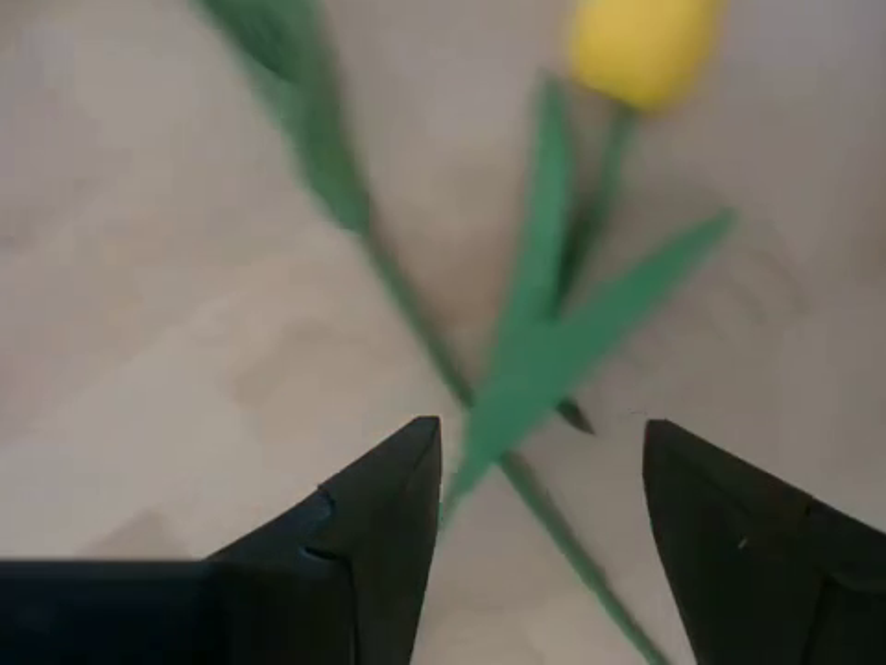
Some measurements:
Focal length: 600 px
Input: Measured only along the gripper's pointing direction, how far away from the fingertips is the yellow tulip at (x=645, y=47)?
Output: 0.052 meters.
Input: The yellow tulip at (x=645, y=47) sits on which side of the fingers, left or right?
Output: Right.
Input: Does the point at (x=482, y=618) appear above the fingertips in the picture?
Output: No.
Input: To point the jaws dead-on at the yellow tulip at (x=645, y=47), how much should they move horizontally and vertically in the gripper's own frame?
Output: 0.024 meters right, 0.070 meters up.
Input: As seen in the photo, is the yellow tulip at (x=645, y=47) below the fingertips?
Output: No.
